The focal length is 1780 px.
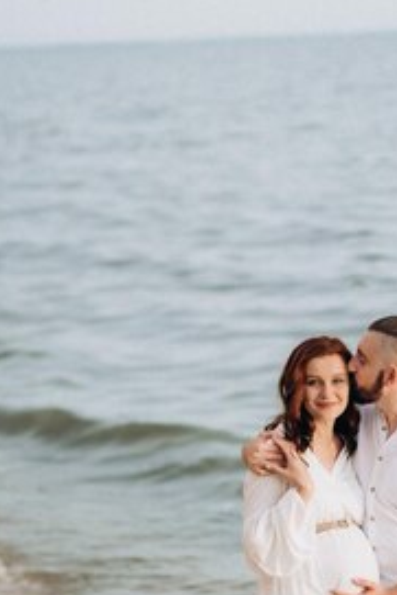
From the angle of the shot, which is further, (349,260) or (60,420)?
(349,260)

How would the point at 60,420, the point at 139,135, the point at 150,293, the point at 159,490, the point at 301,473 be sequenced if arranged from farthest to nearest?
the point at 139,135, the point at 150,293, the point at 60,420, the point at 159,490, the point at 301,473

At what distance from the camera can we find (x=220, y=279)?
73.3ft

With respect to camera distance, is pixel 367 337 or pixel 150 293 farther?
pixel 150 293

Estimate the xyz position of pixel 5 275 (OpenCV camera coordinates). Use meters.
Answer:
(-2.64, -0.30, 24.39)

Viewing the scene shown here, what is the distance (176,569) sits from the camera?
33.6 ft

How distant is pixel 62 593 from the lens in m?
9.79

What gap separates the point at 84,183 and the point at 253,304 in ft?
63.2

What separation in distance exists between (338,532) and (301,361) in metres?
0.54

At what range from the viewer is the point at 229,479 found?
12346 mm

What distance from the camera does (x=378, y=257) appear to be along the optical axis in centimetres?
2308

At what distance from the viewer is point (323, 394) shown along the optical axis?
527 centimetres

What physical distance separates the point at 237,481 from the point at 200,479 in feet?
1.03

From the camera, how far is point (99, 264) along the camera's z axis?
24.9m

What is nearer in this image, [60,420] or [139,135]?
[60,420]

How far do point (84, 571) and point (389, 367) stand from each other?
17.3 feet

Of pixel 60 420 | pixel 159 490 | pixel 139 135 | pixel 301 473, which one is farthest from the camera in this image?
pixel 139 135

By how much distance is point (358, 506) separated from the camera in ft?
17.7

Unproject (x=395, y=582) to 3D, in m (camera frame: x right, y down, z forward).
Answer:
(0.60, 0.87, 5.40)

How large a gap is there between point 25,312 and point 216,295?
89.0 inches

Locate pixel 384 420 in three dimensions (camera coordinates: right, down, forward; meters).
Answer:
(0.57, 0.37, 5.43)

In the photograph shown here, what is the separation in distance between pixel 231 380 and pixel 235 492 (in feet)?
12.4

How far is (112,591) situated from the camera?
385 inches
